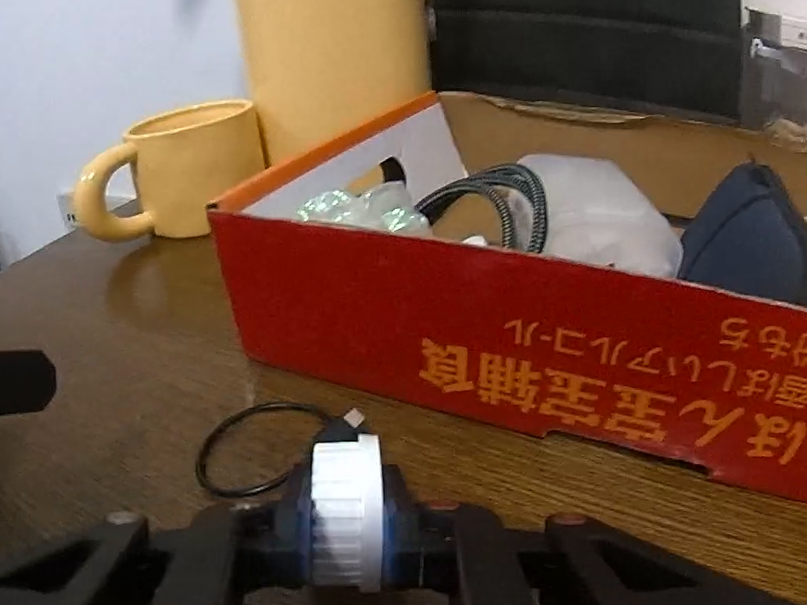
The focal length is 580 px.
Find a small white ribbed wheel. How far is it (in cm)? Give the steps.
Pixel: (346, 473)
Opposite edges: (347, 442), (347, 586)
Apparent span = 586 - 442 = 144 px
Real span ≈ 2.8 cm
Depth = focal length × real span / apparent span = 580 × 2.8 / 144 = 11.3 cm
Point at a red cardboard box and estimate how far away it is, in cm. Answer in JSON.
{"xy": [794, 402], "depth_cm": 13.0}
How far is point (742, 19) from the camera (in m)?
0.29
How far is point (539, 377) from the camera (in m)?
0.17
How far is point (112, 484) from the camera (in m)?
0.20
